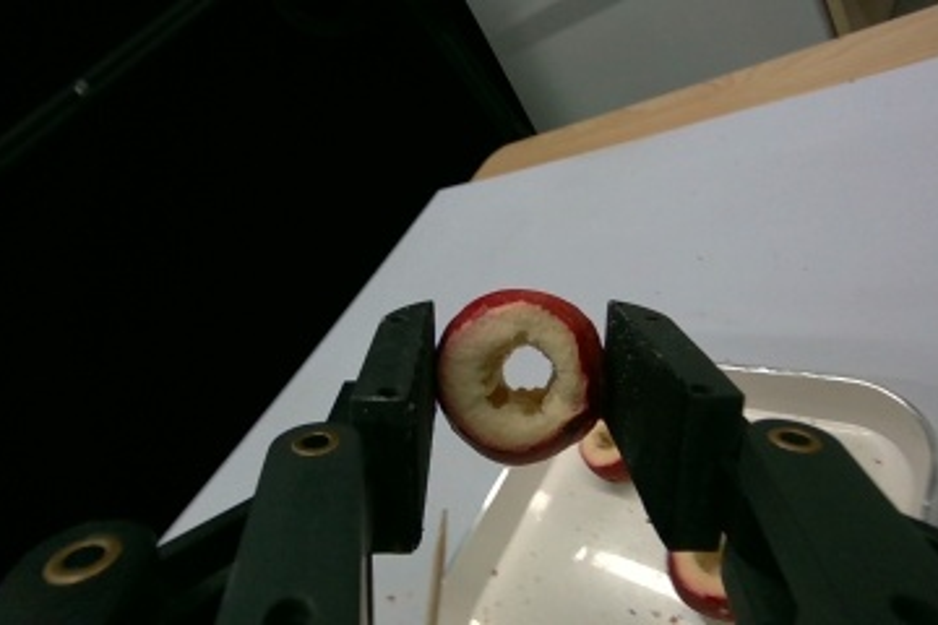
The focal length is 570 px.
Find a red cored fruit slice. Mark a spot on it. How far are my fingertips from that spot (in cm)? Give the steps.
Where the fingertips would meet: at (518, 345), depth ~ 11.2 cm
Red cored fruit slice: at (517, 423), depth ~ 8.1 cm
Forward = object depth - fingertip depth = 8.1 - 11.2 = -3.1 cm
Right of the fingertips ~ -0.3 cm
Down from the fingertips ~ 0.9 cm
Total distance = sqrt(forward**2 + right**2 + down**2) = sqrt((-3.1)**2 + (-0.3)**2 + 0.9**2) = 3.2 cm
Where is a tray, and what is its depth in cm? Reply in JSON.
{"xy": [561, 555], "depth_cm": 22.8}
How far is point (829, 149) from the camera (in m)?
0.29
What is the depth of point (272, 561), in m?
0.05
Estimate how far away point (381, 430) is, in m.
0.07
